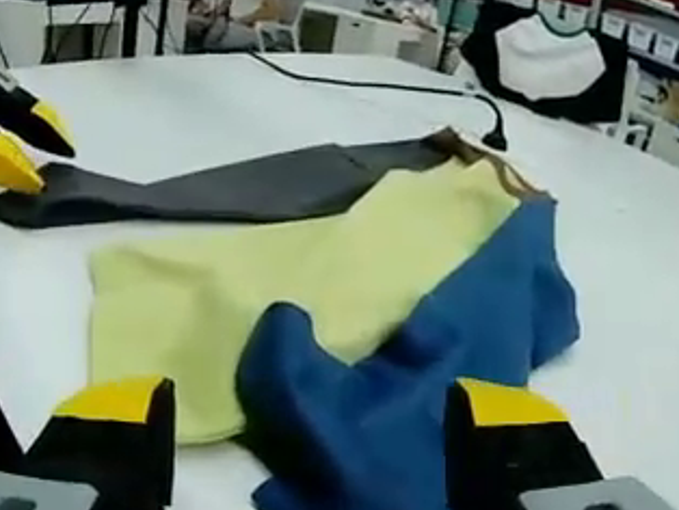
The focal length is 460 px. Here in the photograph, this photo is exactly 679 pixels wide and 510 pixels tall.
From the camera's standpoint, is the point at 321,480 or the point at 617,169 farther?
the point at 617,169

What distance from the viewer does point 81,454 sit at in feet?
0.235

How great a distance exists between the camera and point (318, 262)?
23.3cm

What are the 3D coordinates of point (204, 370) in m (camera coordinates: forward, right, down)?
(0.164, -0.050, 0.045)

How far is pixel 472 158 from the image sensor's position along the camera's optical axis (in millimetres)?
453

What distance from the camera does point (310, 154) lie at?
0.407m

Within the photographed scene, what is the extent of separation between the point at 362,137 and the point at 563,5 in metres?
5.060

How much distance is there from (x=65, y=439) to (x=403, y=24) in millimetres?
4162

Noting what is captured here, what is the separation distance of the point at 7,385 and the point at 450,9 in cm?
398.9

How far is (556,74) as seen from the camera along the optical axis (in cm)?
102.6

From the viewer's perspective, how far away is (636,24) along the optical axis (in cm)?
355.6

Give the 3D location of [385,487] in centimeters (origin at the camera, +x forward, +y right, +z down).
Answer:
(13.1, 1.5, 7.4)

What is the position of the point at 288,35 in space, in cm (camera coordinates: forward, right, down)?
(236.1, -28.2, -123.7)

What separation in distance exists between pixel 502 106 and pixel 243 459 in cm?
94.6

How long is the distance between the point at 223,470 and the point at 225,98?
47.6 centimetres

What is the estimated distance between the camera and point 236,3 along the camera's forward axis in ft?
6.823

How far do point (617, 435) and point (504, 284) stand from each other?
10.9cm

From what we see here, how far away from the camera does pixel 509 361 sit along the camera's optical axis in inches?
7.75

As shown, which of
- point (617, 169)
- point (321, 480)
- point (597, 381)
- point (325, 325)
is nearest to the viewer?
point (321, 480)

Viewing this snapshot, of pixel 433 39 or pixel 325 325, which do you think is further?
pixel 433 39

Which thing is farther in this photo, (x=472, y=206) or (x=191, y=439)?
(x=472, y=206)

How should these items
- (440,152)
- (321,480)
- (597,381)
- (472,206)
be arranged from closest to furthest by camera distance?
1. (321,480)
2. (597,381)
3. (472,206)
4. (440,152)

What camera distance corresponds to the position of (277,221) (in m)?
0.295
